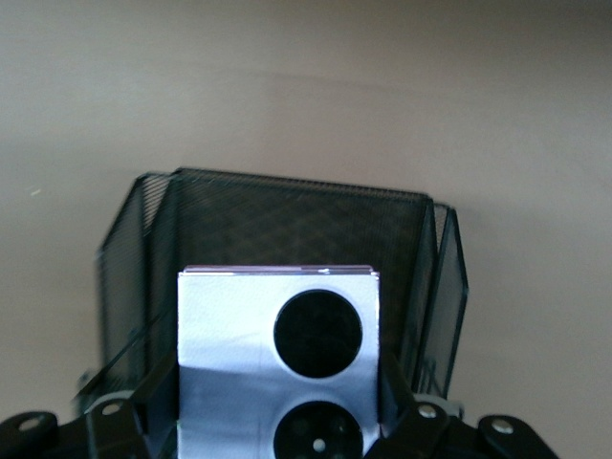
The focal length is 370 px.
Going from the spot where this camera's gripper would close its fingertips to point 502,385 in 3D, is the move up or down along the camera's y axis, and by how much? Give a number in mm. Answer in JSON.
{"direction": "down", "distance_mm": 107}

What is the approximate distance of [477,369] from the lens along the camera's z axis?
15.41 inches

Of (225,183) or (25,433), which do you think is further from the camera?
(225,183)

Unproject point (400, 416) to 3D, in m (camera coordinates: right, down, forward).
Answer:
(0.028, 0.057, 0.114)

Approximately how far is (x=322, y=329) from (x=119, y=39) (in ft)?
1.071

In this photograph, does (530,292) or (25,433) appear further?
(530,292)

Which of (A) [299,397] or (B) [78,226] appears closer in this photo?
(A) [299,397]

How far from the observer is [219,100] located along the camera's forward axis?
335 mm

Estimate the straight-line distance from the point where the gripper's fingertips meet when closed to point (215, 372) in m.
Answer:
0.035

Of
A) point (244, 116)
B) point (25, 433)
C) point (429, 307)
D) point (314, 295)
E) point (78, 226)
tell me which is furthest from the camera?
point (78, 226)

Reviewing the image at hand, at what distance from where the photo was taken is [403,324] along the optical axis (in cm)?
38.1

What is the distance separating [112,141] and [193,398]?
28.9cm

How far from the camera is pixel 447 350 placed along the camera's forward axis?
10.38 inches

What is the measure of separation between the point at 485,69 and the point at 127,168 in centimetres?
34.0

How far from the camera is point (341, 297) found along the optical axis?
0.456 ft

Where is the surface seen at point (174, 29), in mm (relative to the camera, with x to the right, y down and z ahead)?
(-118, -177, 322)

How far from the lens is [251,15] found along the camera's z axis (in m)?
0.319

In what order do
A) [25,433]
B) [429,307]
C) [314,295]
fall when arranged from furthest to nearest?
[429,307] > [314,295] > [25,433]

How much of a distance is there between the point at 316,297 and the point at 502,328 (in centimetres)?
32.2

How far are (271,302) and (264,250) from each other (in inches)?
8.87

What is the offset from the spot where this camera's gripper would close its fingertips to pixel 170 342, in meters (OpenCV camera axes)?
(-0.126, 0.051, 0.201)

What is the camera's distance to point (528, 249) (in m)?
0.362

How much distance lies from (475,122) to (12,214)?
1.482ft

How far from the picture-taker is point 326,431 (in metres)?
0.135

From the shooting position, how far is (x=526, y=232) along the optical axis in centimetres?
35.9

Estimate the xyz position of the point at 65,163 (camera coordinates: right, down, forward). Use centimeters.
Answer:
(-23.1, -6.5, 34.8)

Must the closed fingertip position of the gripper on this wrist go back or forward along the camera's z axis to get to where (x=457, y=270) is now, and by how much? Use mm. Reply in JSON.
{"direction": "forward", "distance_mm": 95}
